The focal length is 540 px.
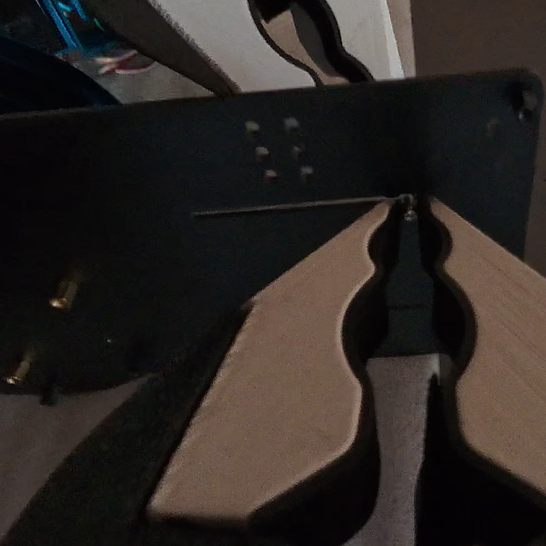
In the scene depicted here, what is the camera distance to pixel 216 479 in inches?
2.84

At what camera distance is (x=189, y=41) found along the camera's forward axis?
0.171m

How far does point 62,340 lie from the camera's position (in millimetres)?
242

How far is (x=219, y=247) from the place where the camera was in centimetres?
18.1

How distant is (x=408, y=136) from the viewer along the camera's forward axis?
0.133 m

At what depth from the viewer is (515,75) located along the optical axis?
0.373 ft

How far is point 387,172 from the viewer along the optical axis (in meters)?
0.144
